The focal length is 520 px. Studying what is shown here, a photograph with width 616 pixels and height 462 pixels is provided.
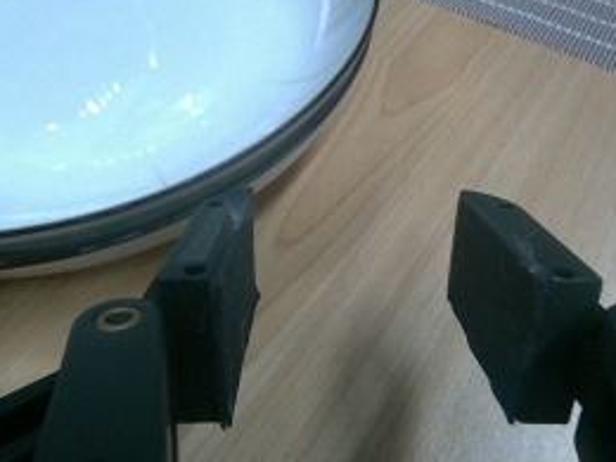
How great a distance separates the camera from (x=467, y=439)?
0.370 feet

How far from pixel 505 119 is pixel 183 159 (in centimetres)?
10.2

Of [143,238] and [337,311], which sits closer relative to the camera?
[143,238]

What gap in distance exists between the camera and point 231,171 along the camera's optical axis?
0.339 feet

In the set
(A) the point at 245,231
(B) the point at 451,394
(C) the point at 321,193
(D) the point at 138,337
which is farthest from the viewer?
(C) the point at 321,193

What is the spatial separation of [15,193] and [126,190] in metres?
0.028

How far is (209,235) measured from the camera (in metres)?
0.080

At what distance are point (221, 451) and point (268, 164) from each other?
0.062m

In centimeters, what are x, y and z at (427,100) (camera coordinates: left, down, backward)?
(-3.9, -4.3, -16.9)

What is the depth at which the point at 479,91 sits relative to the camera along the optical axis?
171mm

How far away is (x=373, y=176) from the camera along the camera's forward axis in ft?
0.498

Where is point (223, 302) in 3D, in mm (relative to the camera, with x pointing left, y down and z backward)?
(12, 10, -77)

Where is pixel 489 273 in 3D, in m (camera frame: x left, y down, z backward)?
(-0.030, 0.007, -0.085)

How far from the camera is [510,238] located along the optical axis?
0.081 m

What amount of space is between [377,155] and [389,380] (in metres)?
0.068

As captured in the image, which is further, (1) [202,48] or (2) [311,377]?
(1) [202,48]

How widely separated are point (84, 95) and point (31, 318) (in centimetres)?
6.8

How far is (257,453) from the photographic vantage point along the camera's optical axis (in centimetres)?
11.1

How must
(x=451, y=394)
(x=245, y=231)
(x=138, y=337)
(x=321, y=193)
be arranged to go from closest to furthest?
(x=138, y=337) < (x=245, y=231) < (x=451, y=394) < (x=321, y=193)

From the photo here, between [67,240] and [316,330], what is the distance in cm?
6.0

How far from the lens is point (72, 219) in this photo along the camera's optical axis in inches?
3.76

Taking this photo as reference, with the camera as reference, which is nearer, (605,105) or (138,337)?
(138,337)

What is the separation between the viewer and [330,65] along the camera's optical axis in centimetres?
13.7
